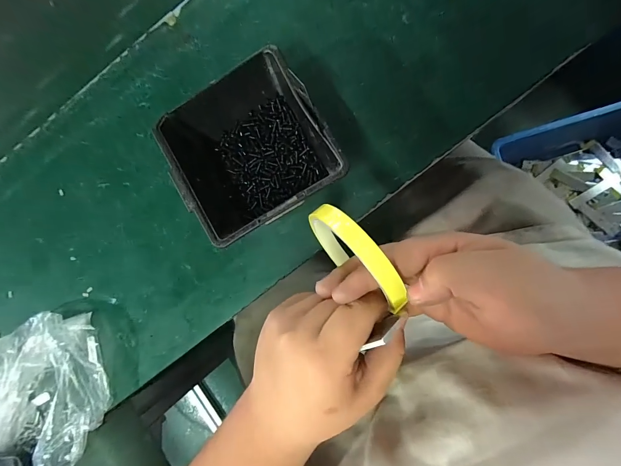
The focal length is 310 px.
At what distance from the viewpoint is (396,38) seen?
0.289 meters

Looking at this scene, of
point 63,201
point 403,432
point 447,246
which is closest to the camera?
point 447,246

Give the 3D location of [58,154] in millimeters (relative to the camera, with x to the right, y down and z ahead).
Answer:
(-265, -83, 329)

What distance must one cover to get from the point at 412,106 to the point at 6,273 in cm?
44.9

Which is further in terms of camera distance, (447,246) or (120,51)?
(120,51)

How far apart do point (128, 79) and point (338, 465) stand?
40.7cm

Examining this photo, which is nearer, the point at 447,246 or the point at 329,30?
the point at 447,246

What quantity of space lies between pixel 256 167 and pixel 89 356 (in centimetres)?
24.2

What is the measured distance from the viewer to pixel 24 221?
333 mm

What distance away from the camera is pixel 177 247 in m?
0.306

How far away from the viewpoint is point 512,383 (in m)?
0.201

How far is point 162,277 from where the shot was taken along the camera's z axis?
30.7 cm

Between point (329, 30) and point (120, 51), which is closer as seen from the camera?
point (329, 30)

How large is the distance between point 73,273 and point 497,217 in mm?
467

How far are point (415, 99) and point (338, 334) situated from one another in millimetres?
224

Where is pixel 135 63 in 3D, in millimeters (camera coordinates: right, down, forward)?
(-181, -176, 325)

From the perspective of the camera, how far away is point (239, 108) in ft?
0.945

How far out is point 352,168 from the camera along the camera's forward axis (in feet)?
0.941

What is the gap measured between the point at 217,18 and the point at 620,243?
3.704ft

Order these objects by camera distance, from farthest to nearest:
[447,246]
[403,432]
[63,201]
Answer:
1. [63,201]
2. [403,432]
3. [447,246]

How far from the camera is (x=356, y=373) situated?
0.196m

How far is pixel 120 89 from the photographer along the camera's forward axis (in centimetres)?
32.6

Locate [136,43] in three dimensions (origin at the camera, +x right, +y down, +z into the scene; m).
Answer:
(-0.181, -0.197, 0.326)
